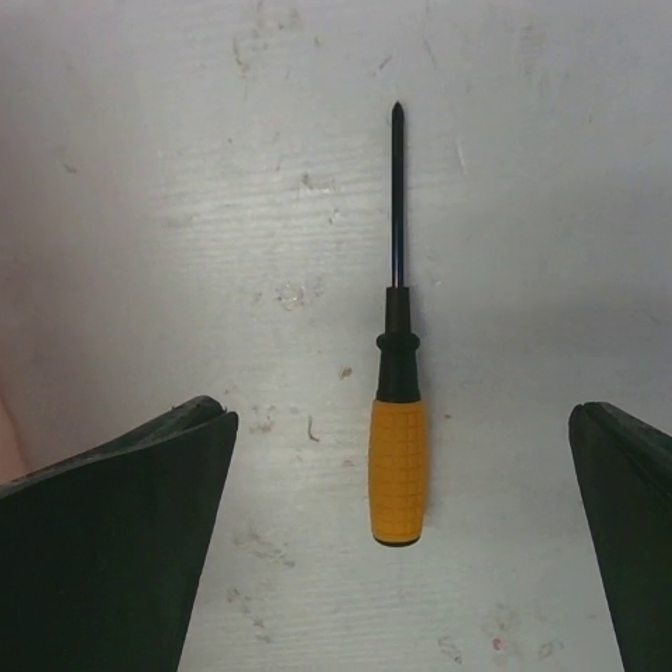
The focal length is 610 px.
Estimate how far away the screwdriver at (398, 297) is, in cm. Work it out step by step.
True size ≈ 16.1 cm
Edge pixels: (398, 102), (398, 546)
Apparent size = 546 - 102 = 444 px
Depth = focal length * true size / apparent size = 610 * 16.1 / 444 = 22.1 cm
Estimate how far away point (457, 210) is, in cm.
22.3
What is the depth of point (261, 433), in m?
0.244
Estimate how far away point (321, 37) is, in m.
0.215
